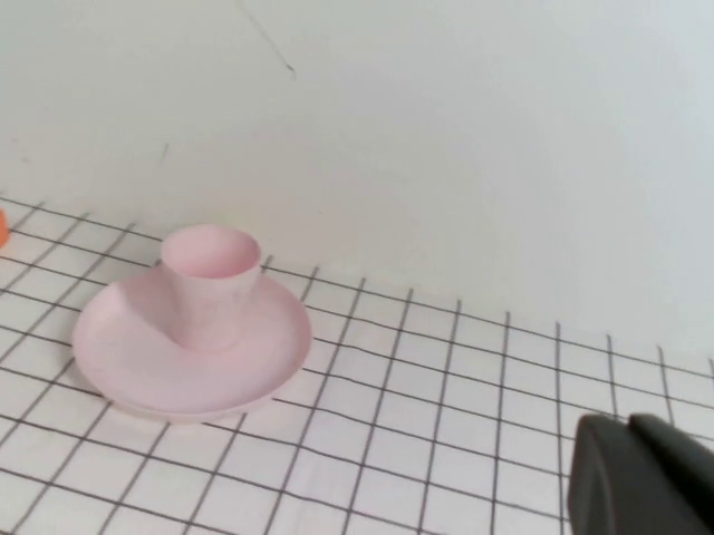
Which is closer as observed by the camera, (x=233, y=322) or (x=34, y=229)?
(x=233, y=322)

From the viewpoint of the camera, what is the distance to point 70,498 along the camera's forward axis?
453 mm

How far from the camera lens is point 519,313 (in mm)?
678

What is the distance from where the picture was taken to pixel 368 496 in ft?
1.597

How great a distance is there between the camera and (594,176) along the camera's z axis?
583 millimetres

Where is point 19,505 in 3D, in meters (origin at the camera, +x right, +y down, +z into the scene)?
(-0.214, 0.151, 0.444)

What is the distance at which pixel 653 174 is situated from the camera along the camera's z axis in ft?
1.875

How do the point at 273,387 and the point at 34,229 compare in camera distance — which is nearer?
the point at 273,387

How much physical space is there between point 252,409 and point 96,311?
0.537 ft

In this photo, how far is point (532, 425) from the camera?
565mm

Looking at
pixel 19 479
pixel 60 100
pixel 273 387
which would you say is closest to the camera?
pixel 19 479

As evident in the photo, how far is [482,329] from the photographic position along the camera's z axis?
2.124 ft

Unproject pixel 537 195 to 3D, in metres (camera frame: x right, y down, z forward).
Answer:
(0.169, -0.071, 0.604)

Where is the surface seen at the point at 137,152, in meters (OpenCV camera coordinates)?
(-0.207, -0.121, 0.666)

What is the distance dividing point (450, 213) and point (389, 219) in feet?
0.191

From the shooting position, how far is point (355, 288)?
2.188ft

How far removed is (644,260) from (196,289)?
1.319ft

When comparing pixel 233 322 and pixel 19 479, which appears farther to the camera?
pixel 233 322

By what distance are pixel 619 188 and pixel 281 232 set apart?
32.0 cm

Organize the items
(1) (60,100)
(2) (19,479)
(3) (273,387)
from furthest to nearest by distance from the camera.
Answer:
(1) (60,100) > (3) (273,387) > (2) (19,479)

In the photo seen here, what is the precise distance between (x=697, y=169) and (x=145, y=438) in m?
0.488

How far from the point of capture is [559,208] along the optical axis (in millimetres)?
608

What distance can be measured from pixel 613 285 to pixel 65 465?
496 mm
